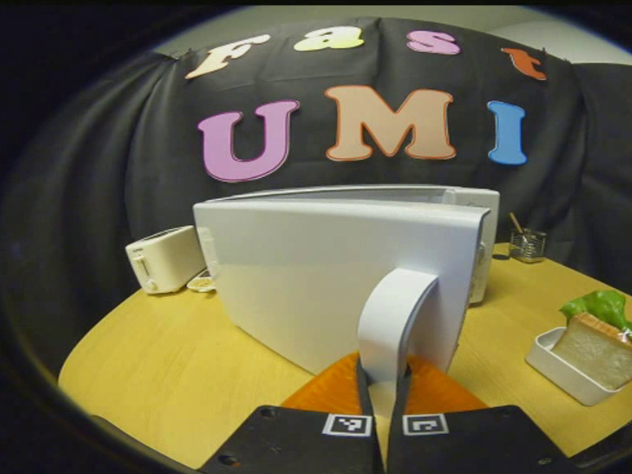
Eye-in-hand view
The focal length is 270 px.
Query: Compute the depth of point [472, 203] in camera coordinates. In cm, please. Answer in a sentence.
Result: Point [472, 203] has a depth from the camera of 29.9 cm.
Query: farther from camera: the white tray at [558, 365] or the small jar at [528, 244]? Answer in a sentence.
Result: Of the white tray at [558, 365] and the small jar at [528, 244], the one farther from the camera is the small jar.
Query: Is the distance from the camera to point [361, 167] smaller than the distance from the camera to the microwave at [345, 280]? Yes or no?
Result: No
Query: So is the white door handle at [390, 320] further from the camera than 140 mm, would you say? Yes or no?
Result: No
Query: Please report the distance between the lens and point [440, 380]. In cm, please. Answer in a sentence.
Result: The range from the camera to point [440, 380] is 9.0 cm.
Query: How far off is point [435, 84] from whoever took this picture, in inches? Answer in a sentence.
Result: The depth of point [435, 84] is 22.3 in.
